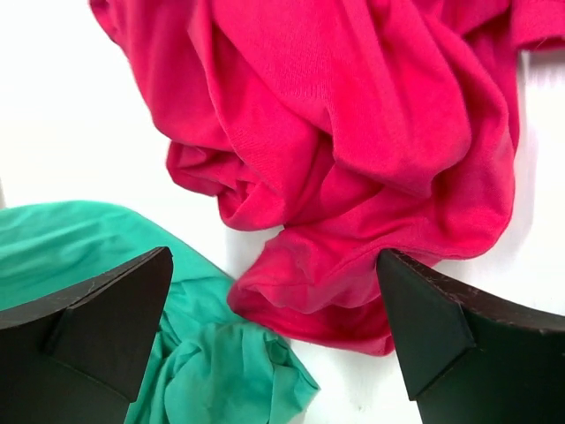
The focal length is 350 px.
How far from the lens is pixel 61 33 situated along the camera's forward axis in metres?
0.337

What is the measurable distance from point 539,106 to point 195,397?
26.0 centimetres

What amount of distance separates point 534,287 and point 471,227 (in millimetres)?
60

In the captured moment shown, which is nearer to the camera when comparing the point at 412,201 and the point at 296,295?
the point at 412,201

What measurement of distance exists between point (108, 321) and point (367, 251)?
100mm

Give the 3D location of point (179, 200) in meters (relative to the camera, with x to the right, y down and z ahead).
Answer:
(-0.088, -0.013, 0.287)

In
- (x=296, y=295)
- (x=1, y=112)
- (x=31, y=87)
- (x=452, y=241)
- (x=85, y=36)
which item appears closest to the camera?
(x=452, y=241)

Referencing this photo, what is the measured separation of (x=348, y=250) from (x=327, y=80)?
2.89 inches

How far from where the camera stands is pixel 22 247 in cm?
29.4

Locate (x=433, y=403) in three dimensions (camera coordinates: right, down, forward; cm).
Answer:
(4.1, 5.2, 9.5)

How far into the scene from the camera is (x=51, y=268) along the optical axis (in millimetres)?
307

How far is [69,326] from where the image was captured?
0.081m

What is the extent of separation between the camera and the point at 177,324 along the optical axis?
307 millimetres

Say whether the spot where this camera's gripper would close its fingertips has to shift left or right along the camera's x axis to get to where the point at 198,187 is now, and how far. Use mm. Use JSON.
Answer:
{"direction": "left", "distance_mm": 47}

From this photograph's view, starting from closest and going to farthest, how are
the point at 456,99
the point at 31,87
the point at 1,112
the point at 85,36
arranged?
the point at 456,99 < the point at 85,36 < the point at 31,87 < the point at 1,112

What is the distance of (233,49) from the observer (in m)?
0.170

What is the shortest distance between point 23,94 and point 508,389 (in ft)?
1.700

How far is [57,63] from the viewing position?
1.147 feet

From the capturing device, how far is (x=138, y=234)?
1.054 feet

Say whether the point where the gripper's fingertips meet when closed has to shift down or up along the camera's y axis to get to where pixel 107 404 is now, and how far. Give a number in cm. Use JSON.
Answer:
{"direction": "down", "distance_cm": 3.7}

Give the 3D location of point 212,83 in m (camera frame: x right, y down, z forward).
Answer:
(-0.032, -0.059, 0.152)

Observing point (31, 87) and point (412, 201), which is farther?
point (31, 87)

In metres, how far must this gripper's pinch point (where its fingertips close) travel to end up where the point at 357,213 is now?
0.041

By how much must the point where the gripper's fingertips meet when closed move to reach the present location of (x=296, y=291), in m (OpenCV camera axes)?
(0.012, 0.025, 0.041)

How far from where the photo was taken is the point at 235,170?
0.190m

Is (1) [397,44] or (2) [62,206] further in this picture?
(2) [62,206]

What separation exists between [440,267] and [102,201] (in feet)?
0.985
